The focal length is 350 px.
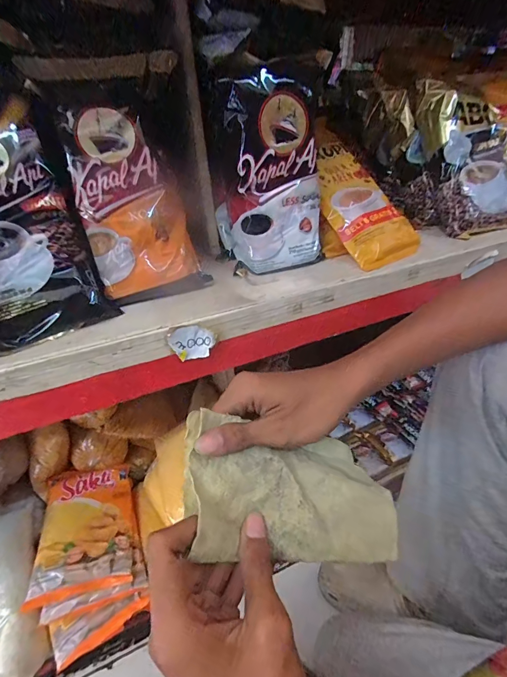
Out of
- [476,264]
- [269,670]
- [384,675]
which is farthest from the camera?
[476,264]

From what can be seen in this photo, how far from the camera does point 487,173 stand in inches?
19.75

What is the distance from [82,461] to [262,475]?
49.3 centimetres

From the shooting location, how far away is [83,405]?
12.48 inches

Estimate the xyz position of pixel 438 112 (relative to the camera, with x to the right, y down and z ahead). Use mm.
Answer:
(256, -313, 490)

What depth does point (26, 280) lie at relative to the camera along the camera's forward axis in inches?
12.30

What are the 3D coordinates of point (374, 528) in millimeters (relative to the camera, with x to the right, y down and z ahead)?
(82, 129, 240)

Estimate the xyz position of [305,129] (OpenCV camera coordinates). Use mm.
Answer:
(53, -215, 364)

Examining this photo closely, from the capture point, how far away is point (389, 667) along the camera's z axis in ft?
1.033

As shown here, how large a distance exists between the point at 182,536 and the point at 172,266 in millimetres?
261

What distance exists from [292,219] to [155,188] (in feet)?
0.509

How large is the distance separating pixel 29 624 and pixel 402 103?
874mm

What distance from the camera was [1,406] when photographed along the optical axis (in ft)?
0.947

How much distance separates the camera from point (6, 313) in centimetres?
30.9

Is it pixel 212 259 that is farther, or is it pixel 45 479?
pixel 45 479

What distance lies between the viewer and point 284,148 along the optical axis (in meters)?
0.369

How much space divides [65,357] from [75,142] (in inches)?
7.97

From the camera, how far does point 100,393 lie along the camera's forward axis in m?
0.319

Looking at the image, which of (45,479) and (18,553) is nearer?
(18,553)

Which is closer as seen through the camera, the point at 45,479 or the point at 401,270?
the point at 401,270

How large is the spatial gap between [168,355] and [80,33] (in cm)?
29.2

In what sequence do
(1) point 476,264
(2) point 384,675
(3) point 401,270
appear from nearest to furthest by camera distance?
(2) point 384,675 → (3) point 401,270 → (1) point 476,264

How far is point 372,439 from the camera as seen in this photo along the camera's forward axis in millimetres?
709
